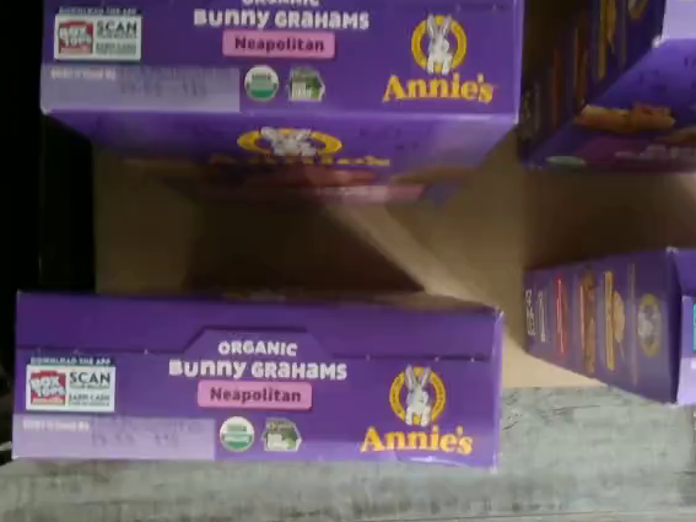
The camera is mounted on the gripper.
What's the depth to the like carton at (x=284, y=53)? I'd estimate 212 millimeters.
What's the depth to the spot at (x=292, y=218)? I'd estimate 414 millimeters.
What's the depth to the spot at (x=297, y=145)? I'd estimate 245 millimeters.
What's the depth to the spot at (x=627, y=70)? I'd estimate 244 millimeters.
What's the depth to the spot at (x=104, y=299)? I'd estimate 208 millimeters.
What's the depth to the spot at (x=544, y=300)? I'd estimate 360 millimeters.
